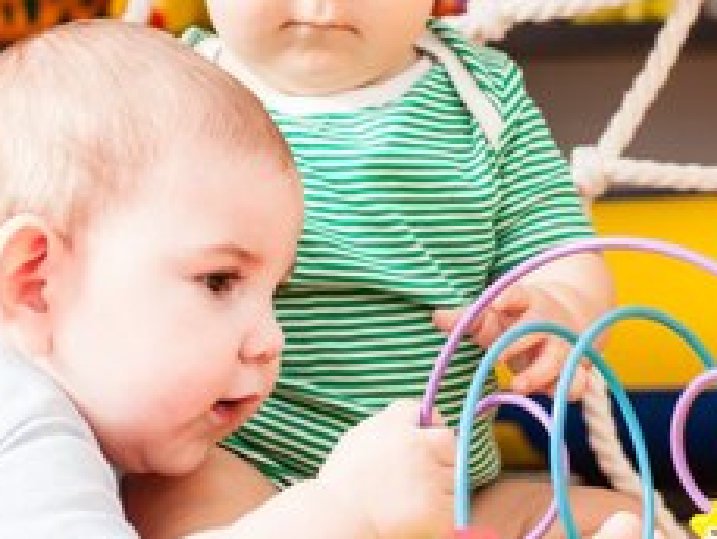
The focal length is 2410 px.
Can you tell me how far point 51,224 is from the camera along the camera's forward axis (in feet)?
2.65

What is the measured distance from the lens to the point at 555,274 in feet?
3.31

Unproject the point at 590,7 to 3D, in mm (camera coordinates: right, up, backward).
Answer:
(131, 148, -1356)

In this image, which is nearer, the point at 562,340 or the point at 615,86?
the point at 562,340

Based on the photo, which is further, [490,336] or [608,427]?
[608,427]

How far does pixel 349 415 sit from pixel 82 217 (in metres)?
0.24

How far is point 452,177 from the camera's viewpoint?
1051 millimetres

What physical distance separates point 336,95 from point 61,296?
0.88 feet

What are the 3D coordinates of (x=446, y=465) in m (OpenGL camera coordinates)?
(0.03, -0.06, -0.77)

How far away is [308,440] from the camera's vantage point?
1.01 m

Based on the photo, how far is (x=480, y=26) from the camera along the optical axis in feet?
4.26

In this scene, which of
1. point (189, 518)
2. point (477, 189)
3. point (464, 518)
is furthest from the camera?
point (477, 189)

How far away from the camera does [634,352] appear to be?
76.9 inches

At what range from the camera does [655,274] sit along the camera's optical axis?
1973 millimetres

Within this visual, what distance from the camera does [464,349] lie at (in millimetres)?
1025

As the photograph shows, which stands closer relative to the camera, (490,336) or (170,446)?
(170,446)

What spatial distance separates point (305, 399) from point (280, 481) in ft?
0.12

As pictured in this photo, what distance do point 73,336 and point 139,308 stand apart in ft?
0.09

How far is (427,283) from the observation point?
3.38ft

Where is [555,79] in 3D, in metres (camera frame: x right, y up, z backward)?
(0.19, 0.18, -2.29)

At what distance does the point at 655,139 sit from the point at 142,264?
1.54 metres

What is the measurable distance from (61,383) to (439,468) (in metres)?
0.14

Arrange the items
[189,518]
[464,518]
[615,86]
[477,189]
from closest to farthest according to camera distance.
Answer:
[464,518] → [189,518] → [477,189] → [615,86]
